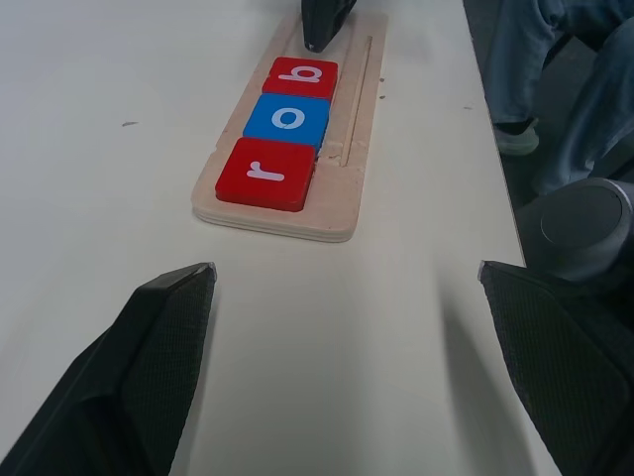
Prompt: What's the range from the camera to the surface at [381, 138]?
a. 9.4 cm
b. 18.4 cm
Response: b

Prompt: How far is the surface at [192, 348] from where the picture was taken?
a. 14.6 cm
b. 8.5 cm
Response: b

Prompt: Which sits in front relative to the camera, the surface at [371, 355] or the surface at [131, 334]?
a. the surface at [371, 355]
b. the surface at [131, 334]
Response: b

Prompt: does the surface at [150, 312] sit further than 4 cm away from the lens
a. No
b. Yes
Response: b

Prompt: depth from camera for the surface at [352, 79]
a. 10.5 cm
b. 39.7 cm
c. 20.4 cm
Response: c

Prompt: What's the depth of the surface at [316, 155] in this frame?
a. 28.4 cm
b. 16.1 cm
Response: b

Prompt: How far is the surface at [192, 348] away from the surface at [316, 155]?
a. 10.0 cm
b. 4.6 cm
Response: a

